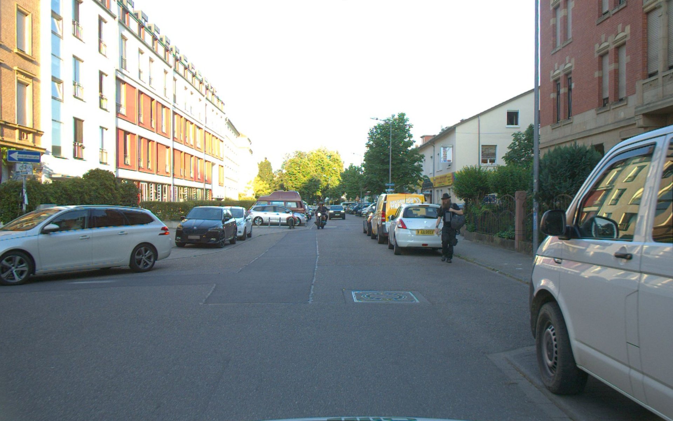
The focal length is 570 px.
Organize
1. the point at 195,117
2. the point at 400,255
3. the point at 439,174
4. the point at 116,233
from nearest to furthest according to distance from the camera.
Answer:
the point at 116,233
the point at 400,255
the point at 439,174
the point at 195,117

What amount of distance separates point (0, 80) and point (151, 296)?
23008 mm

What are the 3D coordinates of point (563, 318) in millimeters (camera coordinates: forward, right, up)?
(4487, 1754, -839)

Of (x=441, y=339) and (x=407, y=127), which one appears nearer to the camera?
(x=441, y=339)

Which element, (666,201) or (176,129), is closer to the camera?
(666,201)

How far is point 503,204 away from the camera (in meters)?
20.8

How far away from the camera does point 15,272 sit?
10.5 metres

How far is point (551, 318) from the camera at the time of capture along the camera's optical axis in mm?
4811

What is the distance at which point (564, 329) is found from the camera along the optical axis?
4.43 metres

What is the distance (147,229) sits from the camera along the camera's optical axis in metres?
12.8

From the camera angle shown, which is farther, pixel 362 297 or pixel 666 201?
pixel 362 297

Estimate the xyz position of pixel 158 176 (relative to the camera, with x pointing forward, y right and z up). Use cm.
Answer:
(5114, -1659, 258)

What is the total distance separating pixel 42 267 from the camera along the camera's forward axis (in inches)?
429

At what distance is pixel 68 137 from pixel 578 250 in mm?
34168

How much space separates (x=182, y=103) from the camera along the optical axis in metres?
59.0

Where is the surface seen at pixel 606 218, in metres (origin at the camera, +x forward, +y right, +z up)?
(4.13, 1.93, -0.08)

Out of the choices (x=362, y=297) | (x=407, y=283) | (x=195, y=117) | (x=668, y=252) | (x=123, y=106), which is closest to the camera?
(x=668, y=252)

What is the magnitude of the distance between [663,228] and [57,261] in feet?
34.9

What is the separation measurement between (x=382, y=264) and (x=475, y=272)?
7.87 feet

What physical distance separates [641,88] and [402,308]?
15.3 metres

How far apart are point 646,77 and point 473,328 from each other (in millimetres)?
15854

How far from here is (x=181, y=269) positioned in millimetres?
13034

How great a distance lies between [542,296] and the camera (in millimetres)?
4977
